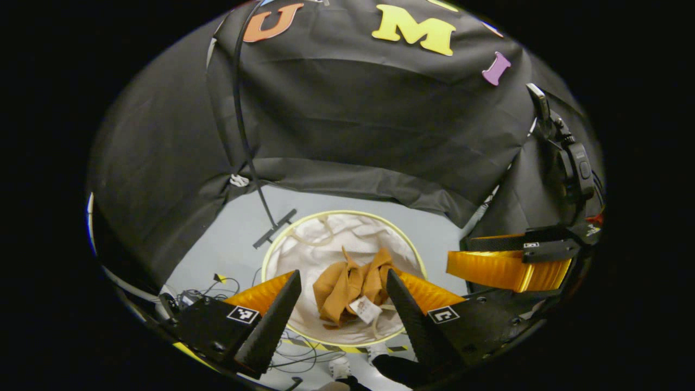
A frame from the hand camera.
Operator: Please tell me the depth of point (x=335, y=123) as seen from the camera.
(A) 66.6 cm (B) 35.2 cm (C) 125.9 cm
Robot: A
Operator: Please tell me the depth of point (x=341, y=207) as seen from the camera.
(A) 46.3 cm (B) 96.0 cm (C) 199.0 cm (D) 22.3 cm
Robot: B
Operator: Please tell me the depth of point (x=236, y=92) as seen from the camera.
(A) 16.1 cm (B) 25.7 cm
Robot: B
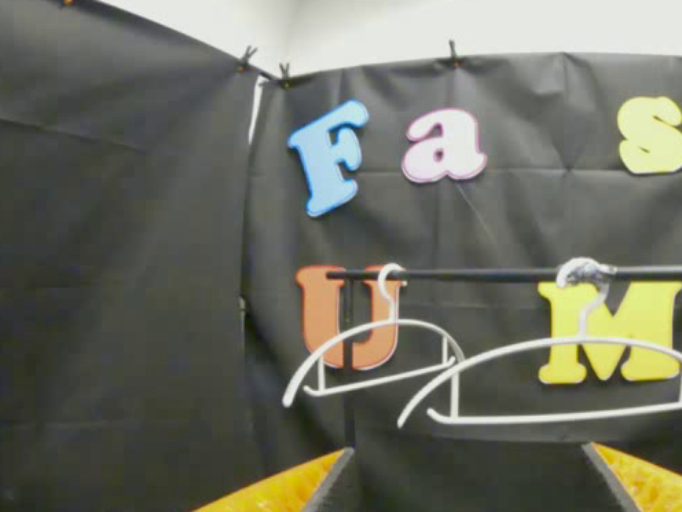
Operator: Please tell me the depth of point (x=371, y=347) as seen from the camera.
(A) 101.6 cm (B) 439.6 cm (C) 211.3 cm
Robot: A
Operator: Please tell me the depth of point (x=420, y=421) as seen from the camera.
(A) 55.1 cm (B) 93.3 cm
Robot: B
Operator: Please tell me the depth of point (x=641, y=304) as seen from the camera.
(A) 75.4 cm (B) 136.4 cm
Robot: A
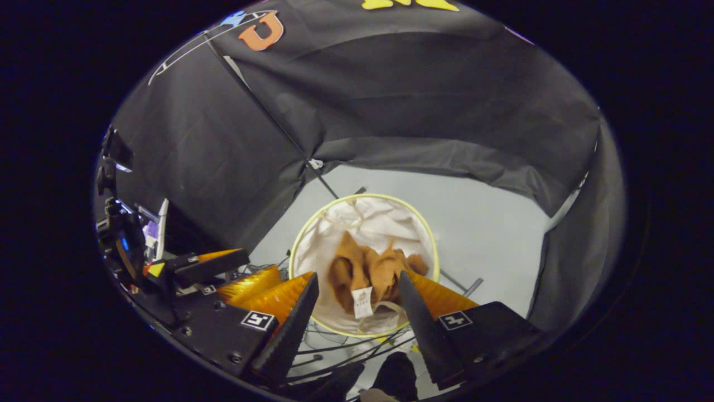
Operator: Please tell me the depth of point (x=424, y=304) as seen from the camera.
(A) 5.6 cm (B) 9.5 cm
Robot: B
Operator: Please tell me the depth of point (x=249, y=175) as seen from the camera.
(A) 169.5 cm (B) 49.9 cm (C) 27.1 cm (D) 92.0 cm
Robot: D
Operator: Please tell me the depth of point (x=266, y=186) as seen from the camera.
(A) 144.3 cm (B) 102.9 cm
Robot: B
